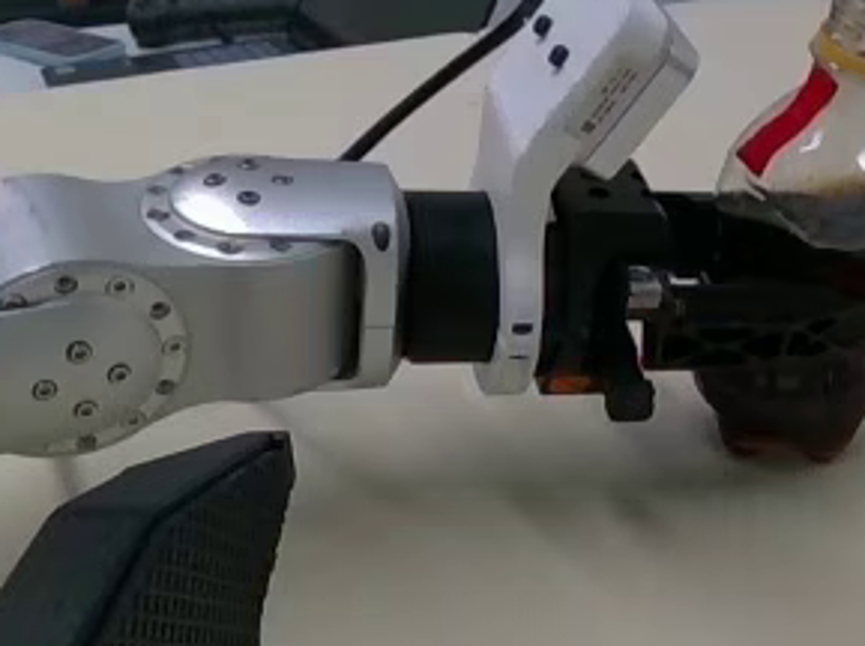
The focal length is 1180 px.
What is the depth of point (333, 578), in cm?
34.9
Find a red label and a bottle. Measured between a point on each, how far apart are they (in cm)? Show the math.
Red label: pixel (815, 94), depth ≈ 32.1 cm
Bottle: pixel (842, 168), depth ≈ 32.0 cm
Gap in the image plane ≈ 2.2 cm
Depth gap = 32.1 - 32.0 = 0.1 cm
Straight-line distance = √(gap in the image plane² + depth gap²) = √(2.2² + 0.1²) = 2.2 cm
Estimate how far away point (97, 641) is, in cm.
6.5
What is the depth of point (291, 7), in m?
1.061
